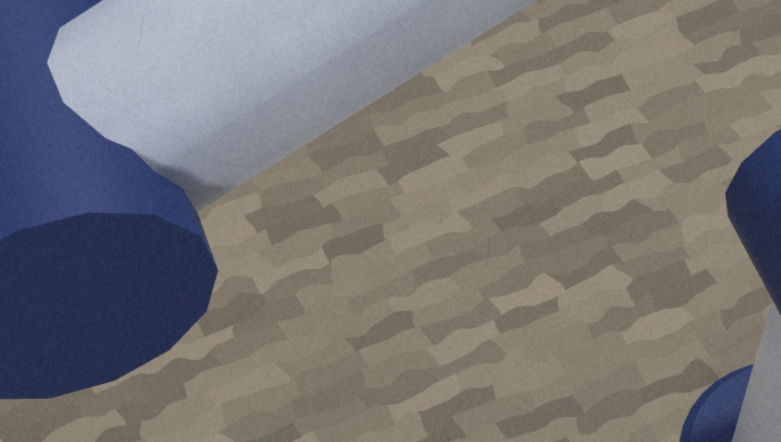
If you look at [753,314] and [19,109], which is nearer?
[19,109]

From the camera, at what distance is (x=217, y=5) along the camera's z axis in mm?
521

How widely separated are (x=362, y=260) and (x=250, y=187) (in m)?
0.067

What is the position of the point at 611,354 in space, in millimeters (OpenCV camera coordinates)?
(99, 60, 970)

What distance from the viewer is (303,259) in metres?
0.998

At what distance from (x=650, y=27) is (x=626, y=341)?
0.618ft

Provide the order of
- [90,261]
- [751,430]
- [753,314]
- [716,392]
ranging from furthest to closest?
1. [753,314]
2. [716,392]
3. [751,430]
4. [90,261]

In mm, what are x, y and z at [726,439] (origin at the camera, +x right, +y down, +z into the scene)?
(141, 92, 904)

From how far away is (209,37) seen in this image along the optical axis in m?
0.521

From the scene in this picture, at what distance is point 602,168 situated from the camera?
1031mm

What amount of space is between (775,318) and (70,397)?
0.324 metres

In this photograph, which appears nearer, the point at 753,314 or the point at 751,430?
the point at 751,430

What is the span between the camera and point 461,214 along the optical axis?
39.92 inches

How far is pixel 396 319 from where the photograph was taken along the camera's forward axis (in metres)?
0.979

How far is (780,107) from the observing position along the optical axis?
105.4 centimetres

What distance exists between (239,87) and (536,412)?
1.494 ft

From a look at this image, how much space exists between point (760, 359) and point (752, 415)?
3.1cm

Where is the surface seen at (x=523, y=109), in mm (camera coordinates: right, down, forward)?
(65, -55, 1051)

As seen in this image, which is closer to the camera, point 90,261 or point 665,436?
point 90,261

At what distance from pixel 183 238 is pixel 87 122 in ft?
0.120

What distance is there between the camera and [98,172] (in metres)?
0.515

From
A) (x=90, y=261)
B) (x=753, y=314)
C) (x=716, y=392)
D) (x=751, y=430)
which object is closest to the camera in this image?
(x=90, y=261)

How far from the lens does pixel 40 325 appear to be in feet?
1.755
